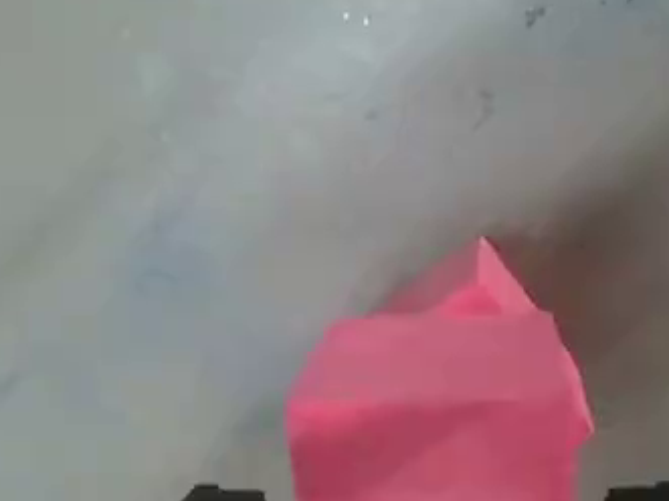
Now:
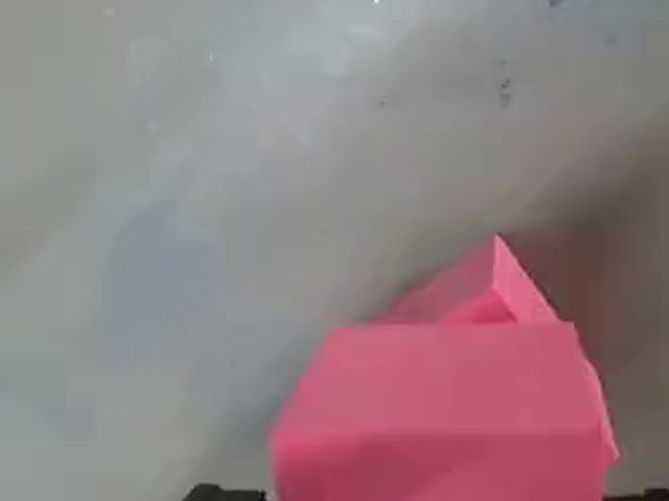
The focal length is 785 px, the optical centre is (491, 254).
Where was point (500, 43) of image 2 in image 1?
[483, 61]
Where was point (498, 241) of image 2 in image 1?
[482, 241]
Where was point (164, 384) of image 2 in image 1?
[179, 382]
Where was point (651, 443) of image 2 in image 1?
[633, 431]
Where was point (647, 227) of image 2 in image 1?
[624, 229]
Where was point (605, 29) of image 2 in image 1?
[580, 46]
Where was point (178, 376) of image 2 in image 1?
[192, 374]
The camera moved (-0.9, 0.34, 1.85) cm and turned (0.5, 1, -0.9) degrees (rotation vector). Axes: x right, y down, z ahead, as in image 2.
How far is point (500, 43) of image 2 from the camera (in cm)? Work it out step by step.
In image 1: (483, 61)
Lens distortion: small
With the camera's turn undone = (483, 61) rotated by (-0.5, -1, 0.9) degrees = (472, 68)
Parallax in x = 472 − 500 = -28 px
Pixels from centre = 472 − 491 = -19 px
Depth = (focal length × move right − pixels from centre × move ahead) / parallax = (785 × (-0.9) − (-19) × 1.85) / (-28) = (-706.5 − (-35.15)) / (-28) = -671.35 / (-28) = 24.0 cm
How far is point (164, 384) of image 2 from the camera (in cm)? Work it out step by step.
In image 1: (179, 382)
Lens distortion: small
With the camera's turn undone = (179, 382) rotated by (-0.5, -1, 0.9) degrees = (161, 385)
Parallax in x = 161 − 164 = -3 px, too small to triangulate
Estimated depth ≈ 26.5 cm
